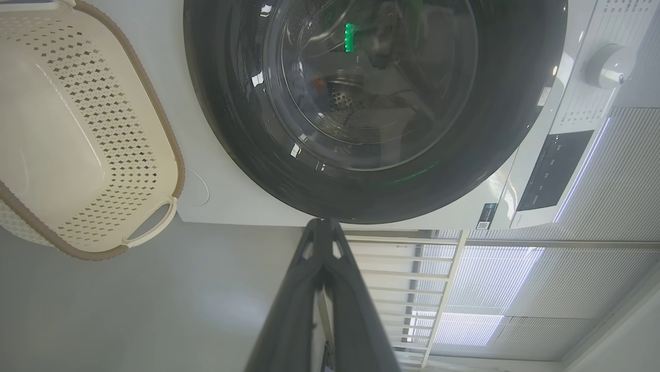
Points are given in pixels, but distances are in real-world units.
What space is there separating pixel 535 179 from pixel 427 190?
171 millimetres

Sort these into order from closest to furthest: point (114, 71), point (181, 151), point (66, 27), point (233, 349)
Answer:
point (66, 27), point (114, 71), point (181, 151), point (233, 349)

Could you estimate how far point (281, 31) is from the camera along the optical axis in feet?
1.139

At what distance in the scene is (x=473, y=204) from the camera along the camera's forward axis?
0.432 m

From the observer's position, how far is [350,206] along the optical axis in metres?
0.429

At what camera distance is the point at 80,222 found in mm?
367

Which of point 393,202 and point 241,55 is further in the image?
point 393,202

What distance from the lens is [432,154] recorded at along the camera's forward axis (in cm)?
38.3

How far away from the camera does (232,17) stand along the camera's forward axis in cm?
30.2

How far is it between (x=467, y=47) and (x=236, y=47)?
0.303 metres

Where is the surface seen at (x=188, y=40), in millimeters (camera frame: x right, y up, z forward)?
(-183, 181, 316)

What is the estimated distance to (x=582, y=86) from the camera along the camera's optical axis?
0.305m

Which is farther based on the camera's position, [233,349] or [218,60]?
[233,349]

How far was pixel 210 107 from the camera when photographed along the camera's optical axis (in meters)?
0.361

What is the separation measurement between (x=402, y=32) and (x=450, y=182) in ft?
0.750

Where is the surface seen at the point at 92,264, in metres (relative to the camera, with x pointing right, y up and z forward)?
(-0.391, -0.138, 0.394)

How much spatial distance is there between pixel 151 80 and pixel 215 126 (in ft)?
0.447

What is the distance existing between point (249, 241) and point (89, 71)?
0.702 m

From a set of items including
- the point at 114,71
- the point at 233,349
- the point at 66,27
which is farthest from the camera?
the point at 233,349

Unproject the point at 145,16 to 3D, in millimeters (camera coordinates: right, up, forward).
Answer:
(-262, 232, 339)

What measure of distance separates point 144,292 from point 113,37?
0.457 metres

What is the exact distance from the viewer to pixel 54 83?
0.347 meters

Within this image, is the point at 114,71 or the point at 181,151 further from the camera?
the point at 181,151
